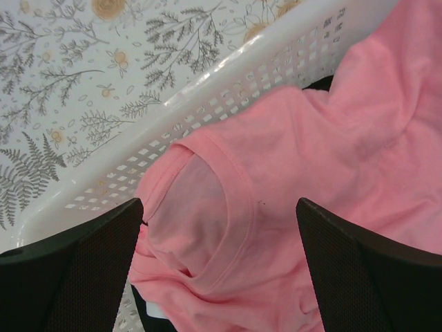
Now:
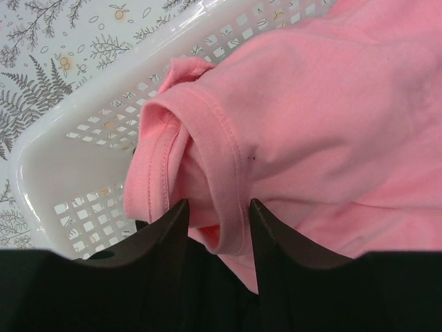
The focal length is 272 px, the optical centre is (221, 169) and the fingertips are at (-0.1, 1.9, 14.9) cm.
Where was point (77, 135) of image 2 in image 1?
[73, 206]
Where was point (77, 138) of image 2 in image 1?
[73, 208]
